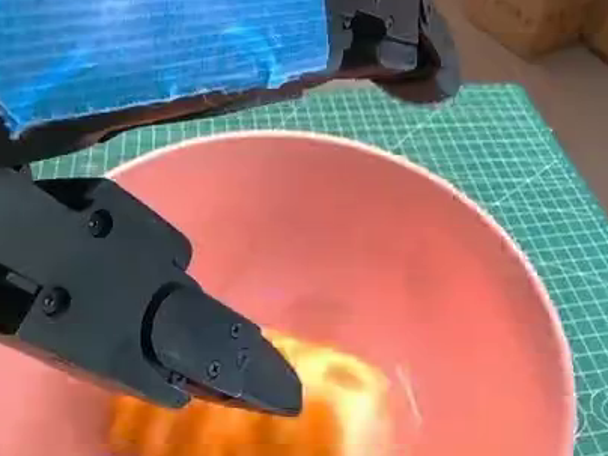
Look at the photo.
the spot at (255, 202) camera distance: 28 cm
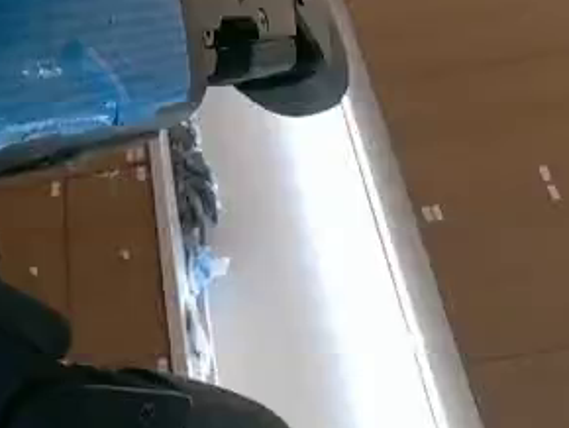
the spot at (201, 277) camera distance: 238 cm
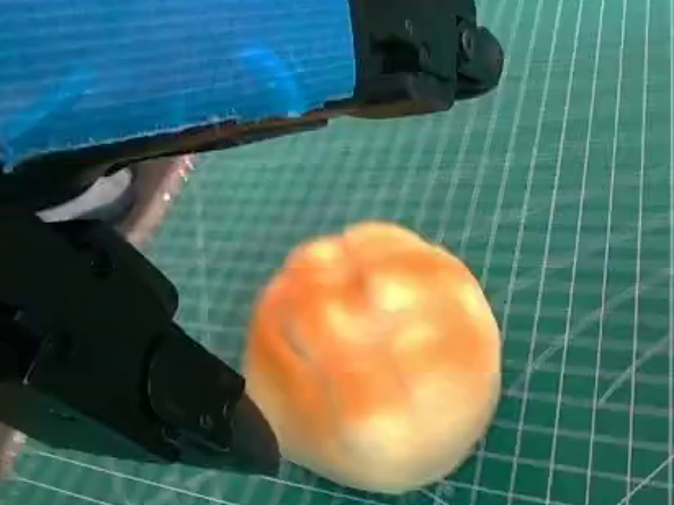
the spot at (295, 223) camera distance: 26 cm
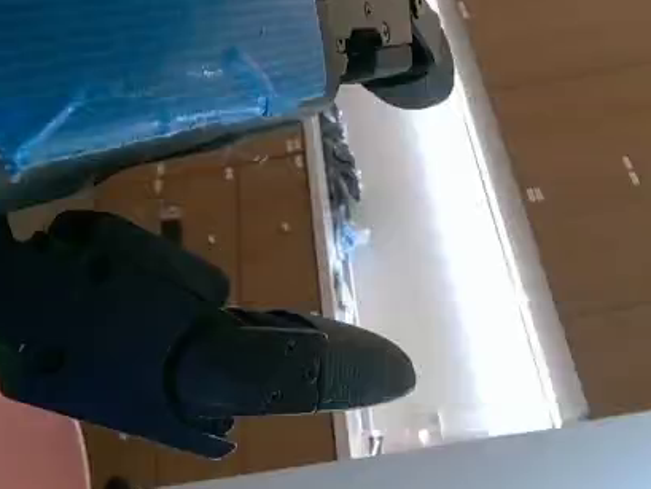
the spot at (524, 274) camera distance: 205 cm
